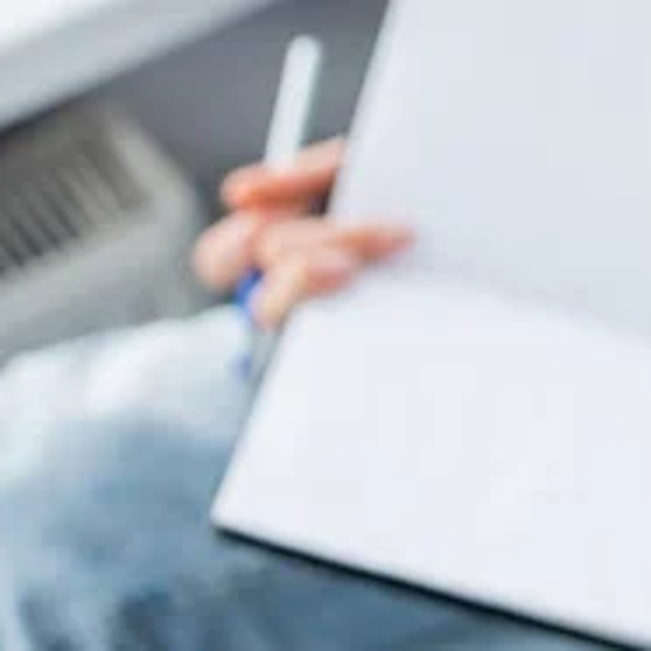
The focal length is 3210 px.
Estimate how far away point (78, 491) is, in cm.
117.6
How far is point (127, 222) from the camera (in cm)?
137.2
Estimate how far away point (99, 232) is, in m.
1.37
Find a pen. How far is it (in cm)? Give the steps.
Location: (274, 159)
Edge pixels: (246, 376), (306, 36)
Apparent size = sqrt((306 - 246)**2 + (376 - 36)**2) = 345 px
True size ~ 13.0 cm
Distance = focal length * true size / apparent size = 3210 * 13.0 / 345 = 121.0 cm
